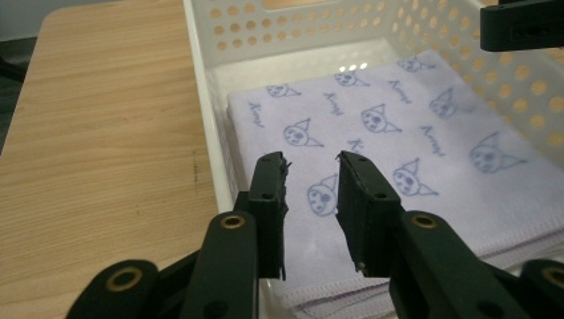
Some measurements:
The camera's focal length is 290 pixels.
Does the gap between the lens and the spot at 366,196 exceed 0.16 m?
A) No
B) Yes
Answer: A
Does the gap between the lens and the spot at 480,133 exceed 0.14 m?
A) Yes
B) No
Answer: A
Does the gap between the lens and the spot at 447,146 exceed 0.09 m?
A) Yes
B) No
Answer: A
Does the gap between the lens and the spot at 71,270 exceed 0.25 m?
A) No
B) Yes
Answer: A
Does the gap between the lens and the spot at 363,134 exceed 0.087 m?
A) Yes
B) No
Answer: A
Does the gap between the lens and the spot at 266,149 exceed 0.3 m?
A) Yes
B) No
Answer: B
